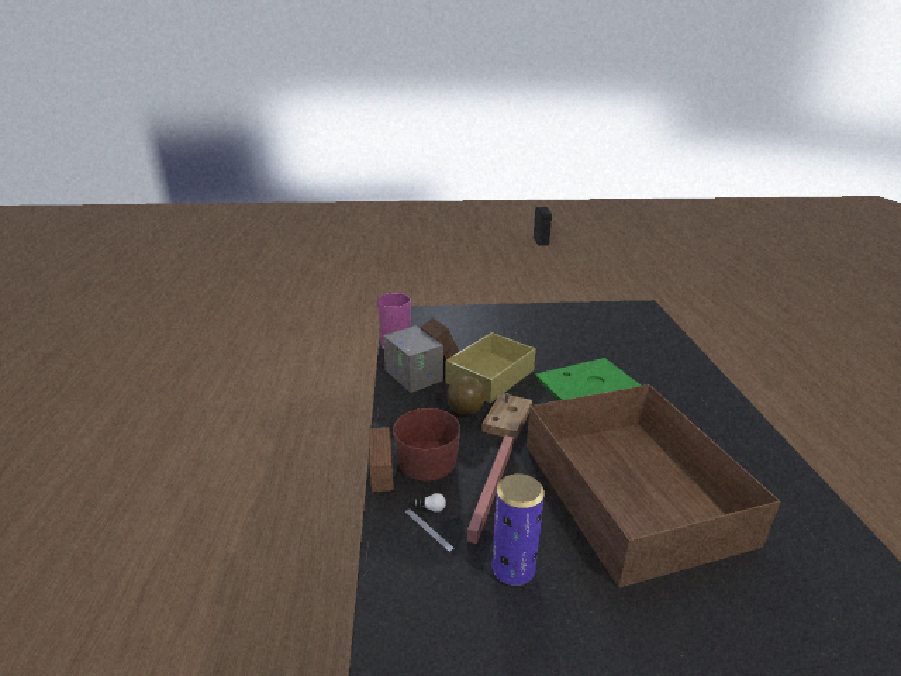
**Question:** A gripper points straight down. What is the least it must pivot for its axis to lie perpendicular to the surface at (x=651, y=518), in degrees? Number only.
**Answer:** 0

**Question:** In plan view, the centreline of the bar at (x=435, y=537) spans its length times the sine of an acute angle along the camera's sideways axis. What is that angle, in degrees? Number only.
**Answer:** 43

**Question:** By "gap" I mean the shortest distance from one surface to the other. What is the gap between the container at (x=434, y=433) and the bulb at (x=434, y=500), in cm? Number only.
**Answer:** 4.4

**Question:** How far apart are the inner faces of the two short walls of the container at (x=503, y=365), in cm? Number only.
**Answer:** 14.0

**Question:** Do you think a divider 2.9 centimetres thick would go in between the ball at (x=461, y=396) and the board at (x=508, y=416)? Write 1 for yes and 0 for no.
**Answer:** 0

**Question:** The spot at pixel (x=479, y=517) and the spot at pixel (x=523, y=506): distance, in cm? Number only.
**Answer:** 14.6

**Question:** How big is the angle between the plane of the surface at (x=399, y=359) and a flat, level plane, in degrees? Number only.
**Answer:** 89

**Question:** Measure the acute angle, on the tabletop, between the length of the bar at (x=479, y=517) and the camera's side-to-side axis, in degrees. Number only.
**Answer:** 71

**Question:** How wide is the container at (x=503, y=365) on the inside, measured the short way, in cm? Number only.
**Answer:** 9.9

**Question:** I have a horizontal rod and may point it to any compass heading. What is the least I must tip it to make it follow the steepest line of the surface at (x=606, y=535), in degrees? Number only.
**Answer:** 90

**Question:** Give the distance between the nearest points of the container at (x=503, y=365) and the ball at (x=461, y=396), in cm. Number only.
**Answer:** 1.5

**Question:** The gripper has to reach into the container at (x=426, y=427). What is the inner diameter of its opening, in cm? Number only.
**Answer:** 9.7

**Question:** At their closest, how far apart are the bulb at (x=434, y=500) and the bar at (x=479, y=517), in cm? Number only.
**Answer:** 4.4

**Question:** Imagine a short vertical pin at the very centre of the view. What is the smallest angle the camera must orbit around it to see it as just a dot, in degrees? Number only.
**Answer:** 62

